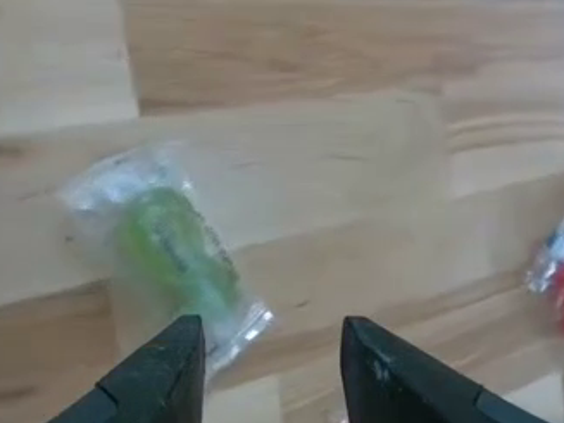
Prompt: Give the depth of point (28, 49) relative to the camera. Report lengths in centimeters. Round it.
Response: 14 cm.

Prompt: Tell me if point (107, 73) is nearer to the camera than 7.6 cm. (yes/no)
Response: No.

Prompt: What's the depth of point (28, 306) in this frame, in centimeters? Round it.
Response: 14 cm.

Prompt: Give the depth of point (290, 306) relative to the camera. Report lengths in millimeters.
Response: 187 mm.

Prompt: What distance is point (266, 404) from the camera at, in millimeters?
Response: 183 mm.

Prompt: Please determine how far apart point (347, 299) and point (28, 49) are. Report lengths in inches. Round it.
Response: 5 in.

